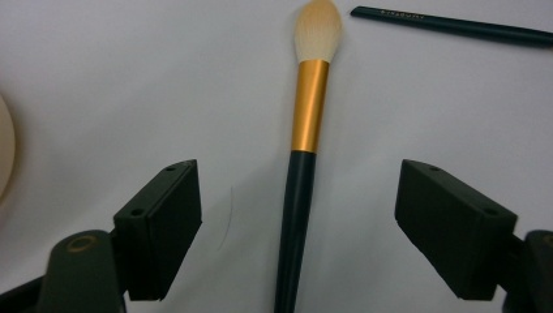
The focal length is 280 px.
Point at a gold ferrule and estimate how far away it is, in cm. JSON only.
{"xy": [309, 88], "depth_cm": 14.2}
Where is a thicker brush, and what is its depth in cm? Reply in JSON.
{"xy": [320, 22], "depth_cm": 14.4}
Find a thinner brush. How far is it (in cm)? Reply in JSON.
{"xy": [505, 34], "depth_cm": 15.4}
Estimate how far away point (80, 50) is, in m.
0.153
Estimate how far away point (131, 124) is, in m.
0.147
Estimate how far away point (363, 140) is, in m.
0.149
